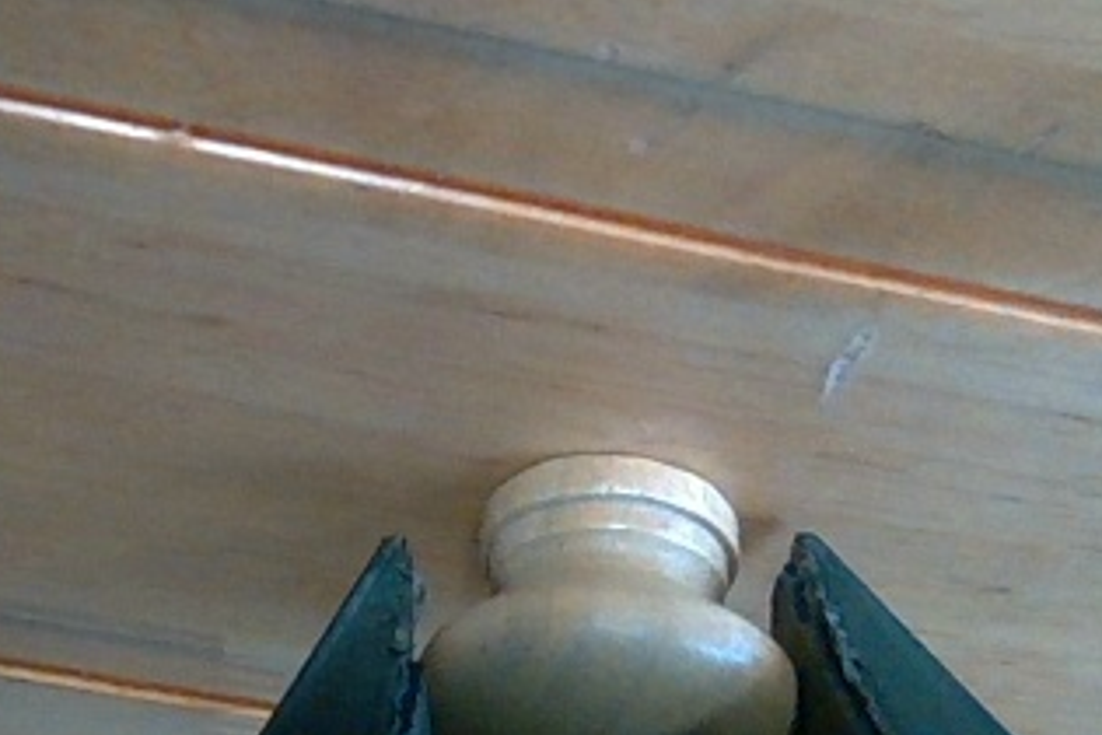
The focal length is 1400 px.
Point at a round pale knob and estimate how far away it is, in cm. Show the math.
Position in the image: (603, 694)
Opposite edges: (435, 642), (771, 642)
Size in the image = 771 - 435 = 336 px
True size ≈ 2.1 cm
Distance = focal length × true size / size in the image = 1400 × 2.1 / 336 = 8.8 cm
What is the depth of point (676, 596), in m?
0.088
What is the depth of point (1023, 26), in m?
0.069
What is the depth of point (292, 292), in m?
0.086
